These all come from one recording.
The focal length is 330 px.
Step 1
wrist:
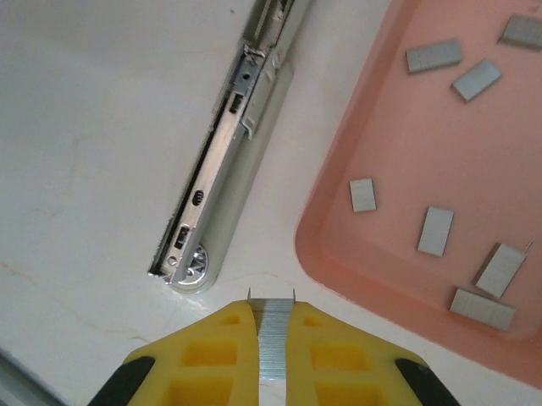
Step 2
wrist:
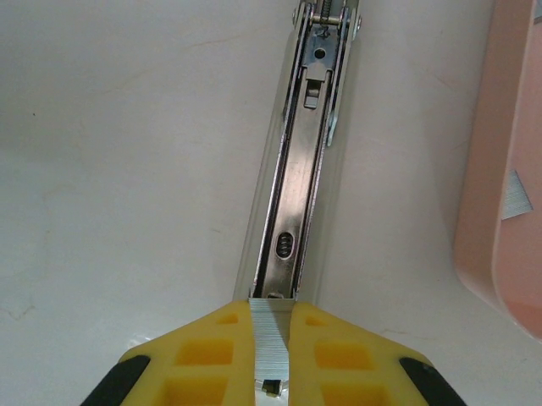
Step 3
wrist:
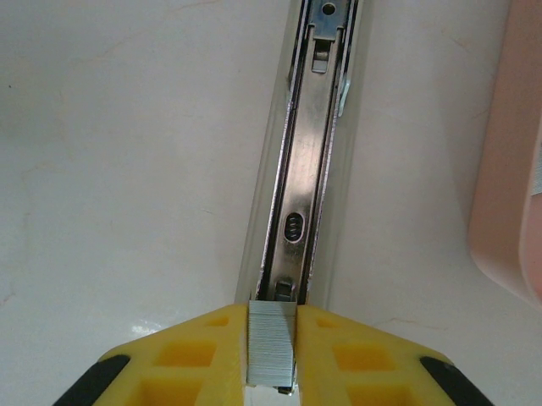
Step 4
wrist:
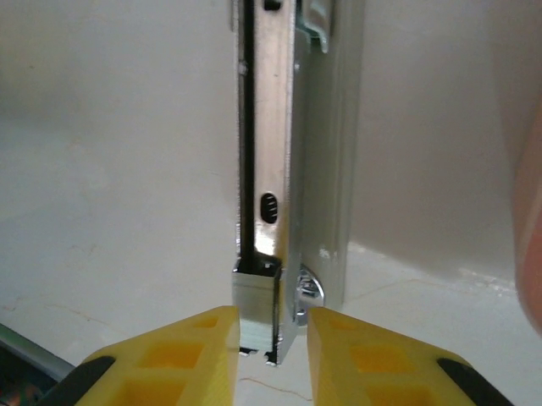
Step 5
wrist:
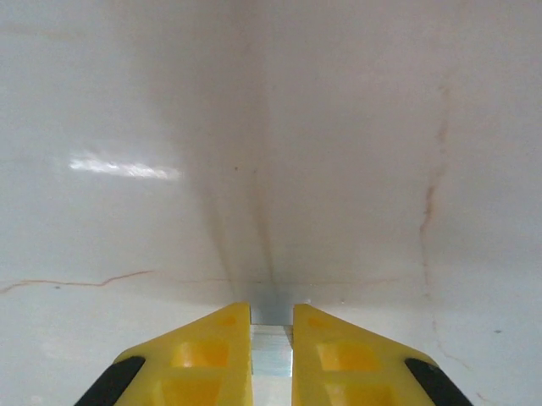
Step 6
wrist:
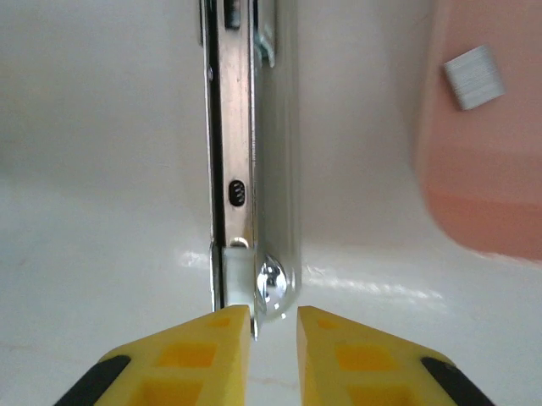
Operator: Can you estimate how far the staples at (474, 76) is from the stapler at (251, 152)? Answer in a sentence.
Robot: The 3D distance between the stapler at (251, 152) and the staples at (474, 76) comes to 7.6 cm.
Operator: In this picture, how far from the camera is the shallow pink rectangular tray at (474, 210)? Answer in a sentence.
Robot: Relative to the camera, the shallow pink rectangular tray at (474, 210) sits at a depth of 11.9 cm.
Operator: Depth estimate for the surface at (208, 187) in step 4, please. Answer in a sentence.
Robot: The estimated depth of the surface at (208, 187) in step 4 from the camera is 13.6 cm.
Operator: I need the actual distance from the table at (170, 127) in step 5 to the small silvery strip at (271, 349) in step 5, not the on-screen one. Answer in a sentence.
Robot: In the real scene, the table at (170, 127) in step 5 and the small silvery strip at (271, 349) in step 5 are separated by 7.2 cm, point to point.
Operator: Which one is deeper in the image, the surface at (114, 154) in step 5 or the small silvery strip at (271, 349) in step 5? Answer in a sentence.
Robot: Between the small silvery strip at (271, 349) in step 5 and the surface at (114, 154) in step 5, the one lying at greater depth is the small silvery strip at (271, 349) in step 5.
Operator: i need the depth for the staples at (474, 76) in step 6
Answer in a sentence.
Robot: The staples at (474, 76) in step 6 sits 10.7 cm from the camera.
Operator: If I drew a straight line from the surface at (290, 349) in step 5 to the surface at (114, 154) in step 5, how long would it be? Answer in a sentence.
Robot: The vector from the surface at (290, 349) in step 5 to the surface at (114, 154) in step 5 has a length of 7.5 cm.
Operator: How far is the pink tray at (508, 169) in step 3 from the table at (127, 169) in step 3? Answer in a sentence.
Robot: The actual distance between the pink tray at (508, 169) in step 3 and the table at (127, 169) in step 3 is close to 13.7 cm.
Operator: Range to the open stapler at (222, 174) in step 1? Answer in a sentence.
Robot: Seen from the camera, the open stapler at (222, 174) in step 1 lies at a depth of 18.4 cm.
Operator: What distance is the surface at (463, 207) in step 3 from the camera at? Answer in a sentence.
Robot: The range from the camera to the surface at (463, 207) in step 3 is 12.3 cm.
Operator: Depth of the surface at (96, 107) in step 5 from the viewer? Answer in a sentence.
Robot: Looking through the camera, the surface at (96, 107) in step 5 is about 7.3 cm away.
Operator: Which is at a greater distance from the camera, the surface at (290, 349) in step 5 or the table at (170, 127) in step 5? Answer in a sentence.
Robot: Comparing how far the surface at (290, 349) in step 5 and the table at (170, 127) in step 5 are from the camera, the farther is the surface at (290, 349) in step 5.
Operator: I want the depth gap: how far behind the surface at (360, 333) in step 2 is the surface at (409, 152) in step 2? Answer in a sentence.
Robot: From the viewpoint, the surface at (409, 152) in step 2 is farther than the surface at (360, 333) in step 2 by approximately 6.7 cm.
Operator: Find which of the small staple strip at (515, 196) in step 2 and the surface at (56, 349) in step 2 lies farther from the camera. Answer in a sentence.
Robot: Out of the small staple strip at (515, 196) in step 2 and the surface at (56, 349) in step 2, the one further from the camera is the surface at (56, 349) in step 2.
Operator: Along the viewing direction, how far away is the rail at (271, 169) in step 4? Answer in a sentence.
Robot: The depth of the rail at (271, 169) in step 4 is 9.0 cm.
